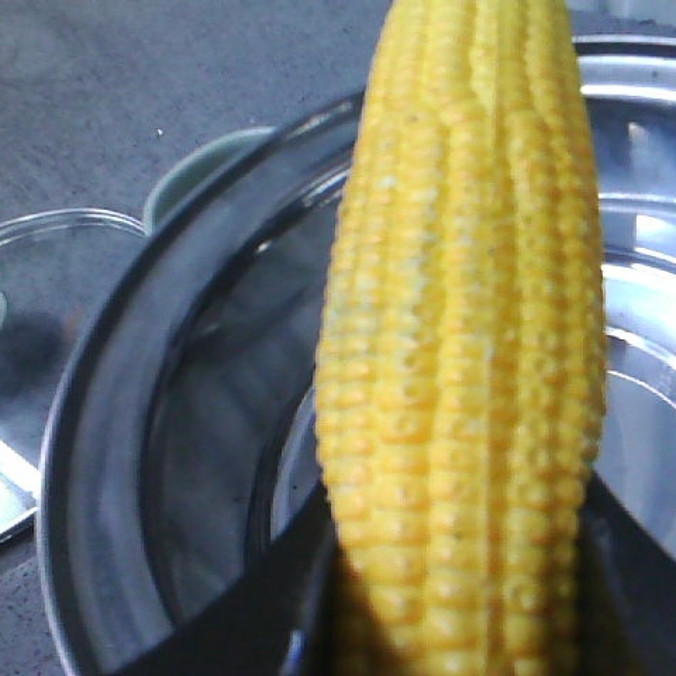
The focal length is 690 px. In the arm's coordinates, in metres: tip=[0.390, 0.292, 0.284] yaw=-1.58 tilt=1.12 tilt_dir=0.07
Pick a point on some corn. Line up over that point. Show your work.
Corn: at (464, 351)
Spot straight below the gripper: (440, 510)
Gap right in the image ~ 0.010 m
Gap up in the image ~ -0.002 m
Image right, in the arm's axes = (cos(yaw), sin(yaw)) = (cos(-1.58), sin(-1.58)) = (-0.009, -1.000)
Image up, in the arm's axes = (-sin(yaw), cos(yaw)) = (1.000, -0.009)
Move = gap right * image right + gap up * image up = 0.010 * (-0.009, -1.000) + (-0.002) * (1.000, -0.009) = (-0.002, -0.010) m
Goal = tip + move = (0.390, 0.292) + (-0.002, -0.010) = (0.388, 0.282) m
Length of the move = sqrt((-0.002)**2 + (-0.010)**2) = 0.010 m
Lined up already (within 0.02 m)? 0.010 < 0.02, so yes
